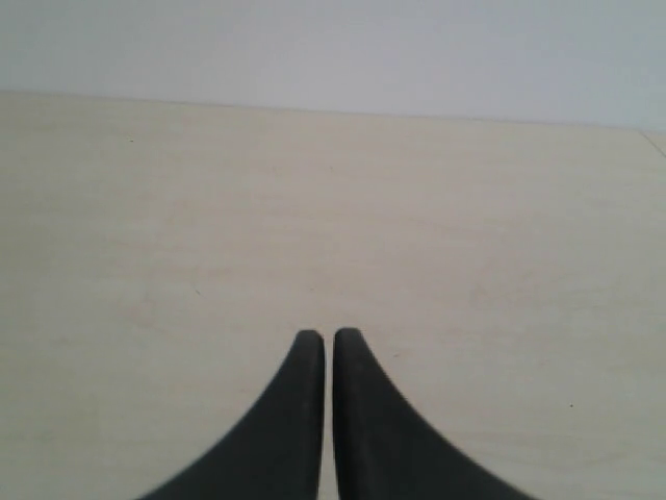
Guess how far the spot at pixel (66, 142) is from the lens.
Somewhere near 56.7 centimeters.
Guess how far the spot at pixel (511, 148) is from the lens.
Somewhere near 60.9 centimeters.
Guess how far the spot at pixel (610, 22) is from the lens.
Somewhere near 59.4 centimeters.
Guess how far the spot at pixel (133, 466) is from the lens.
Somewhere near 27.3 centimeters.
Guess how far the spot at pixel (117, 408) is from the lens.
Somewhere near 30.1 centimeters.
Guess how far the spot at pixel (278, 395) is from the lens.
Somewhere near 8.6 centimeters.
